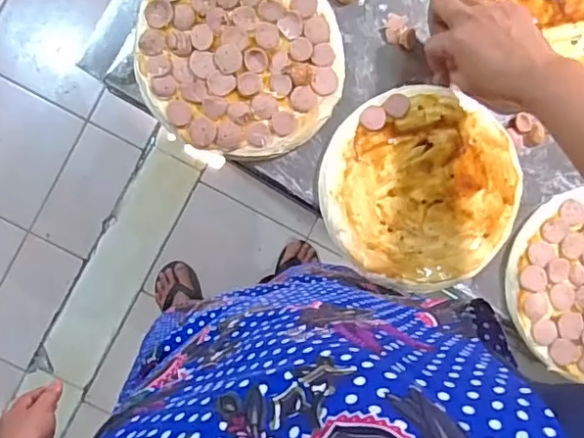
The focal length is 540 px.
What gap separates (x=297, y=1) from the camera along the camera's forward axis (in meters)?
0.541

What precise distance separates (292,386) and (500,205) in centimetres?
42.1

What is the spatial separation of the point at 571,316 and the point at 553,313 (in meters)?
0.019

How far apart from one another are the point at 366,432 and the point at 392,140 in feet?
1.334

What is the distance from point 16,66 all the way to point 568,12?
1257 mm

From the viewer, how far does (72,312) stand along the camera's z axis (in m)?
1.351

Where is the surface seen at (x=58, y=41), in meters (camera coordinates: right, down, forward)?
(-0.589, -0.446, 1.348)

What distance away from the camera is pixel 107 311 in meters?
1.346

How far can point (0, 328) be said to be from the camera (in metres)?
1.332

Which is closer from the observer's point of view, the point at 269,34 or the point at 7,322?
the point at 269,34

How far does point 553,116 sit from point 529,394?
28.7 centimetres

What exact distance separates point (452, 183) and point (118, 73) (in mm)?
357

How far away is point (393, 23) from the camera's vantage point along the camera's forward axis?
1.866 ft

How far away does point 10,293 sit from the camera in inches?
52.59

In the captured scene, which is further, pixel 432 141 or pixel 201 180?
pixel 201 180

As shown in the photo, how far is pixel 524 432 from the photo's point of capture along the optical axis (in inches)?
7.52

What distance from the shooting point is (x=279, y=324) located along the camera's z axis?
0.940ft

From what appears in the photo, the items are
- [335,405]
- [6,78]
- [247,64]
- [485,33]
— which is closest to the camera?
[335,405]

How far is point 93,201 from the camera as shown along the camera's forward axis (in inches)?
53.09

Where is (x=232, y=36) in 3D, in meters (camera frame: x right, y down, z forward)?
(-0.059, -0.180, 0.533)

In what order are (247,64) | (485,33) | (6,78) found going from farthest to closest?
(6,78) > (247,64) > (485,33)

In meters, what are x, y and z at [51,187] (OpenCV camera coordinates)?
(-0.601, -0.079, 1.341)

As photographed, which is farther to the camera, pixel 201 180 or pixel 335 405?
pixel 201 180
